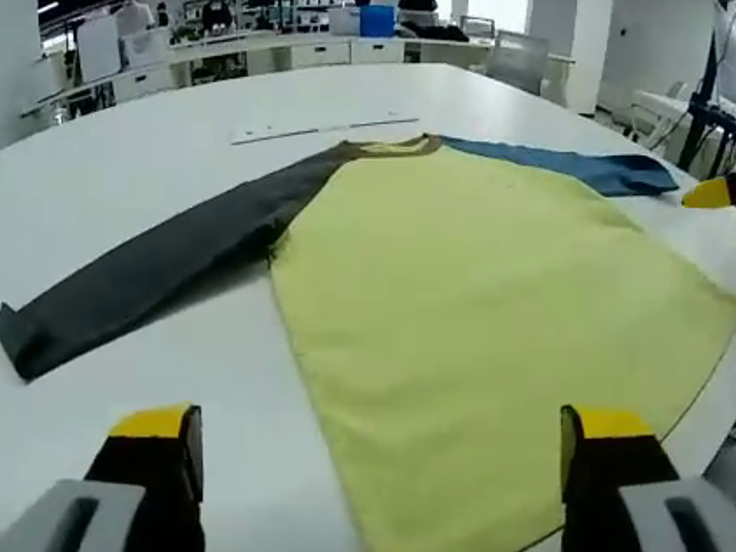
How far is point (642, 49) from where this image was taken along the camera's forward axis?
290.7 cm

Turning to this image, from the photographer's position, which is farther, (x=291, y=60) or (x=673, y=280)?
(x=291, y=60)

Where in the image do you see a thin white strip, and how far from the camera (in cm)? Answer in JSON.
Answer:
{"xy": [326, 128], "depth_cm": 51.0}

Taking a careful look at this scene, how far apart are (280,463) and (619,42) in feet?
17.549

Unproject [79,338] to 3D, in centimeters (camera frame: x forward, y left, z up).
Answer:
(19.8, 20.2, -4.6)

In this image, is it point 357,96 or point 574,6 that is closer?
point 357,96

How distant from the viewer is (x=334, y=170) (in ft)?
1.252

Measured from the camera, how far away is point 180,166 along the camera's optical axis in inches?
16.50

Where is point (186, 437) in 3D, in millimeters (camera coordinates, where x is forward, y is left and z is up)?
(86, 50, -45)

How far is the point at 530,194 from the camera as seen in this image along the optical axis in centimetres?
34.8

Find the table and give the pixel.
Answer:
[11, 194]

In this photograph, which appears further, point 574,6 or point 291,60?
point 574,6

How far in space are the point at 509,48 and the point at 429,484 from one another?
3077 millimetres

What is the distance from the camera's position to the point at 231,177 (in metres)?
0.386

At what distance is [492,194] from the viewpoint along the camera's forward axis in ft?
1.133

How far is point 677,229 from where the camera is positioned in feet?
1.051

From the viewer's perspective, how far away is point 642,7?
2.600 meters

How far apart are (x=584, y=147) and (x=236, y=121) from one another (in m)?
0.588

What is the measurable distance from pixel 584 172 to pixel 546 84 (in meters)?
2.481
